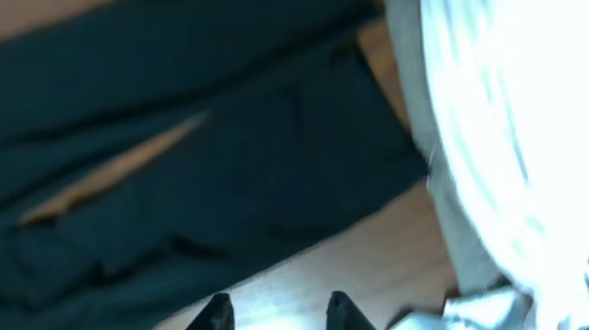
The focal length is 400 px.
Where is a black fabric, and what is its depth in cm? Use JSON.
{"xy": [28, 301], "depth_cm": 36.9}
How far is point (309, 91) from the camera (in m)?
0.316
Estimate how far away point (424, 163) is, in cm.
30.4
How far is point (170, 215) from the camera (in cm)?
34.2
